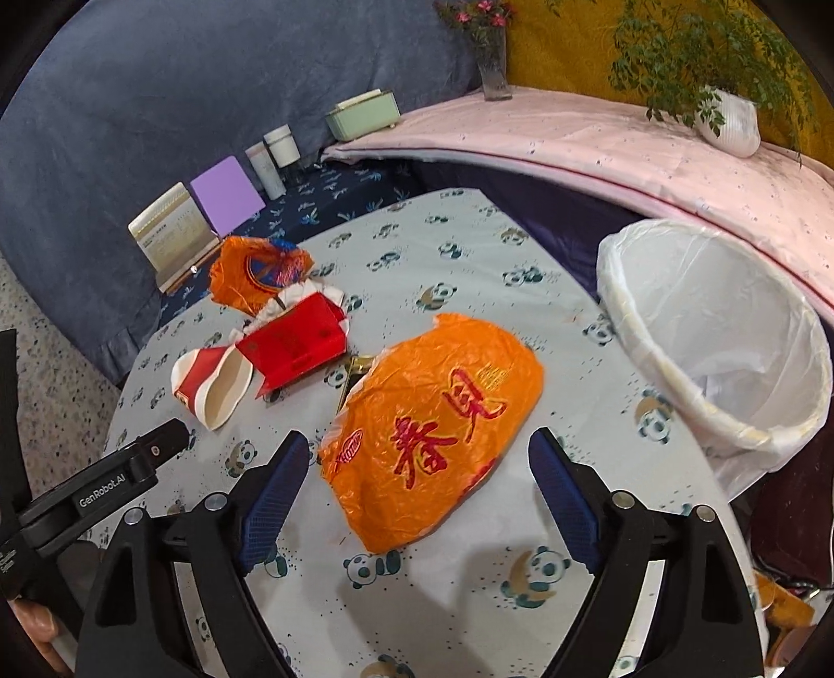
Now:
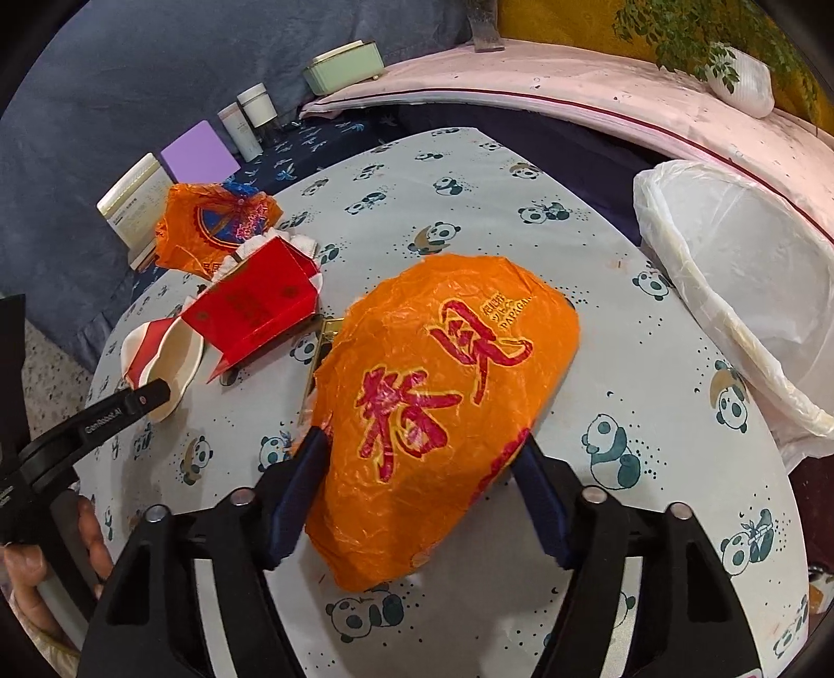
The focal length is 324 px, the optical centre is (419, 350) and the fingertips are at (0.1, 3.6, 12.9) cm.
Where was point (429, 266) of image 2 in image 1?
[440, 335]
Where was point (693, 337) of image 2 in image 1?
[626, 373]
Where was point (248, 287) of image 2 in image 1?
[292, 328]
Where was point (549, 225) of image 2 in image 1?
[525, 287]
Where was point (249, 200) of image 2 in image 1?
[290, 254]
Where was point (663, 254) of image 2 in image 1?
[611, 309]
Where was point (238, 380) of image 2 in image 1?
[280, 398]
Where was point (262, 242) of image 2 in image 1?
[303, 292]
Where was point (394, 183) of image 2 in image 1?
[407, 245]
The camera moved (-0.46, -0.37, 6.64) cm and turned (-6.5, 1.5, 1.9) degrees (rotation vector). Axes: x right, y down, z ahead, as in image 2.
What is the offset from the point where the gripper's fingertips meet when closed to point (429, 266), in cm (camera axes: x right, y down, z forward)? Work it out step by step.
Match in image 1: (440, 335)
Lens distortion: too large to triangulate
Estimated depth ≈ 12.3 cm
Right of the camera = (x − centre x) × depth / focal length = (429 − 419) × 12.3 / 324 = 0.4 cm
Down from the camera = (y − centre y) × depth / focal length = (266 − 350) × 12.3 / 324 = -3.2 cm
Offset = (right, down, depth) − fingertips = (0.4, -3.2, 12.3) − (0.1, 3.6, 12.9) = (0.3, -6.8, -0.6) cm
Between the fingers? no
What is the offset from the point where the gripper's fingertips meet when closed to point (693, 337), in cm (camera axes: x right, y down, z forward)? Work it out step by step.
Match in image 1: (626, 373)
Lens distortion: too large to triangulate
Estimated depth ≈ 11.7 cm
Right of the camera ≈ 13.5 cm
Down from the camera ≈ -0.7 cm
Offset = (right, down, depth) − fingertips = (13.5, -0.7, 11.7) − (0.1, 3.6, 12.9) = (13.4, -4.3, -1.2) cm
Between the fingers? no
